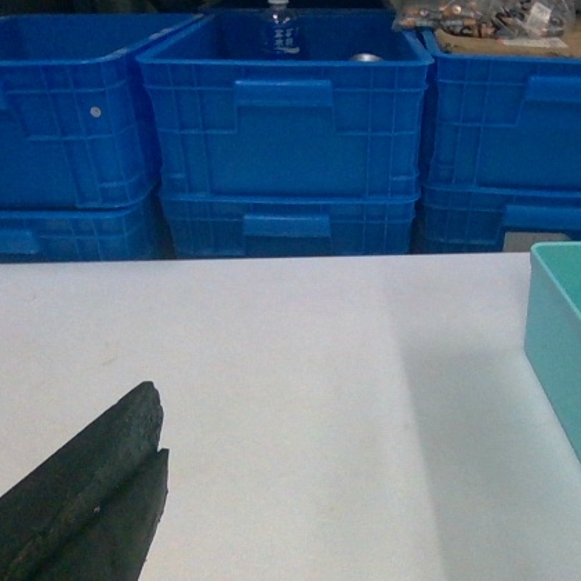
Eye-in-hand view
fingertip distance (the blue box at pixel (567, 333)):
32.2 cm
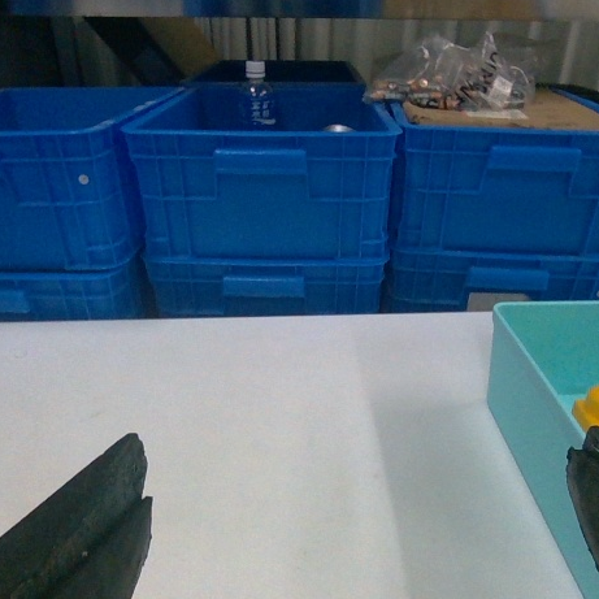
fingertip distance (the blue box at pixel (528, 389)):
32.2 cm
